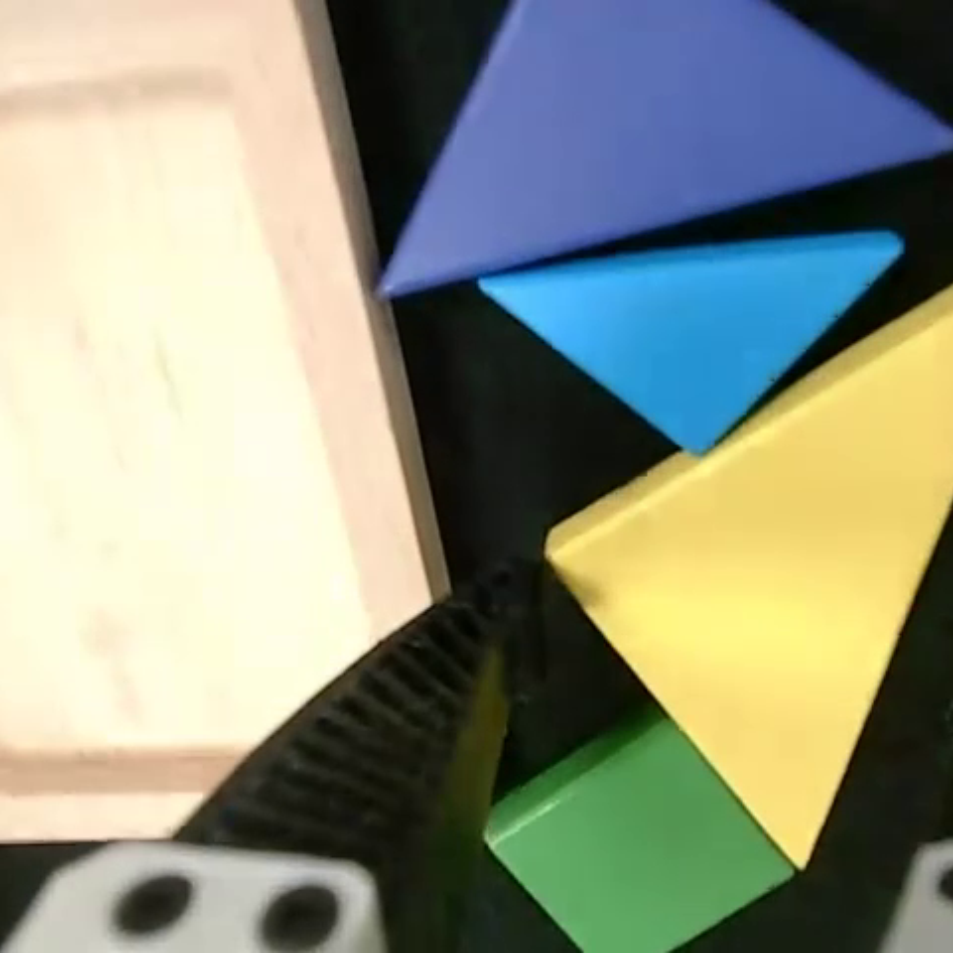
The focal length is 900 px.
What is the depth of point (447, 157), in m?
0.101
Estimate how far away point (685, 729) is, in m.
0.135
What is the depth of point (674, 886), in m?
0.151
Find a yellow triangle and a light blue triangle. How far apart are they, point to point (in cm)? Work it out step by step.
Yellow triangle: pixel (749, 574), depth ≈ 12.3 cm
Light blue triangle: pixel (687, 332), depth ≈ 10.8 cm
Gap across the image ≈ 3.2 cm
Depth gap = 12.3 - 10.8 = 1.5 cm
Distance = √(gap across the image² + depth gap²) = √(3.2² + 1.5²) = 3.5 cm
